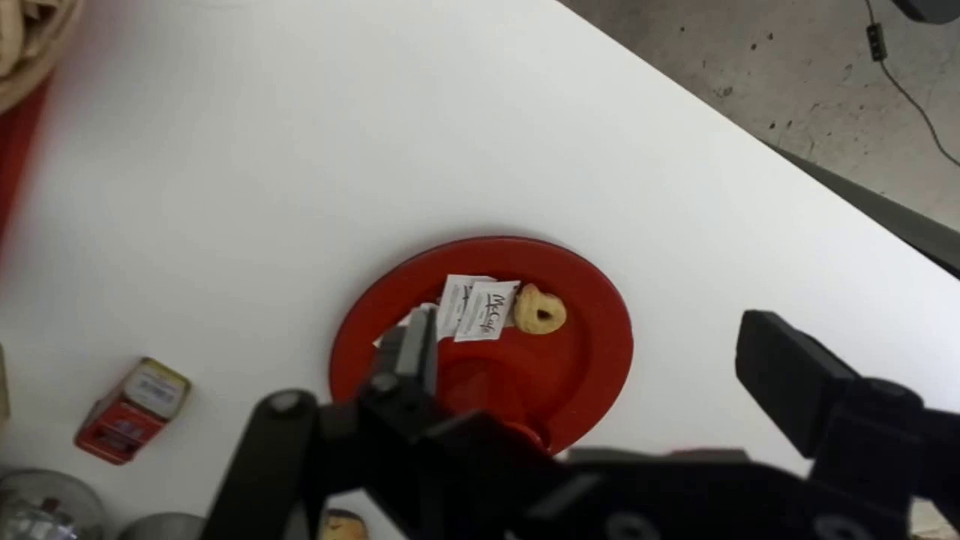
How wide must the gripper open to fit around the small red box?
A: 49 millimeters
B: 90 millimeters
A
From this vantage point, how far off is the red plate?
A: 476 millimeters
B: 809 millimeters
A
how far is the small red box at pixel [131, 412] from the red plate at pixel [610, 329] in real life
A: 384 millimeters
B: 669 millimeters
C: 127 millimeters
D: 221 millimeters
A
